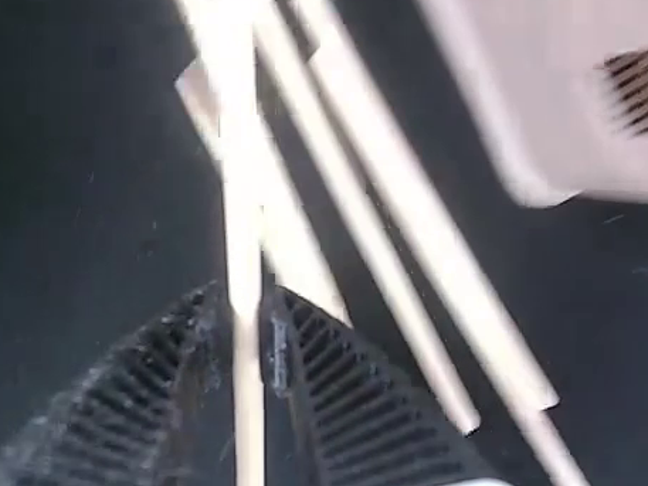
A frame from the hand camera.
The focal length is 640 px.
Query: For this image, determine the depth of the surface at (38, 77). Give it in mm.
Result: 189mm.
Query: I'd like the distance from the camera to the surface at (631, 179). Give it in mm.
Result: 177mm.
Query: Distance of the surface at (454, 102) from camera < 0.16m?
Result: No.
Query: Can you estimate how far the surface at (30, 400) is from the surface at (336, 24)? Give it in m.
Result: 0.155m.
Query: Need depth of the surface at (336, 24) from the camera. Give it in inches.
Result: 8.3in.
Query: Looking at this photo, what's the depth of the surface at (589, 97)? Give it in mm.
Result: 171mm.
